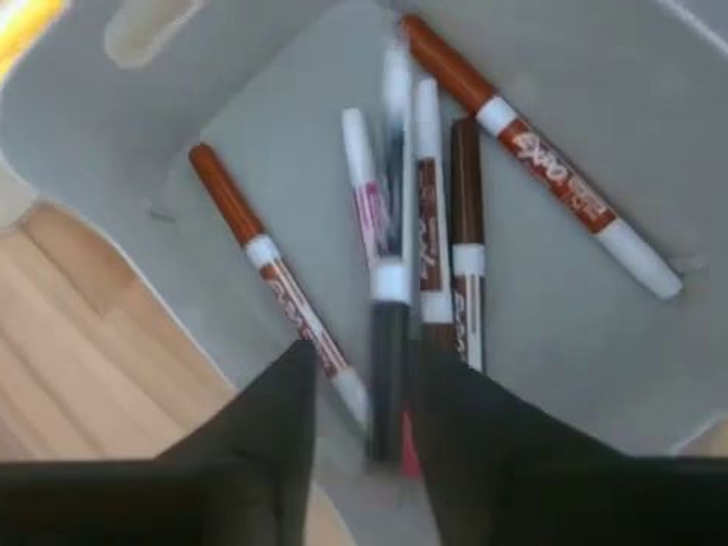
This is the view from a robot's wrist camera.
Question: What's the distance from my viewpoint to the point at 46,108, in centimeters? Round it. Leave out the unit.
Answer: 13

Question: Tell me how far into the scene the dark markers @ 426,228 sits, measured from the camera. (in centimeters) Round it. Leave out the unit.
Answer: 18

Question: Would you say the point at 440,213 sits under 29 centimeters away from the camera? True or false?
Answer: true

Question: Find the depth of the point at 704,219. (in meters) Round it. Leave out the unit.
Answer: 0.16

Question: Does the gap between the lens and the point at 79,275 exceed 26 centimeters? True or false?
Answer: false

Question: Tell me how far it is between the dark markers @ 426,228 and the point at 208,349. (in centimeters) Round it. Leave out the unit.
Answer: 9

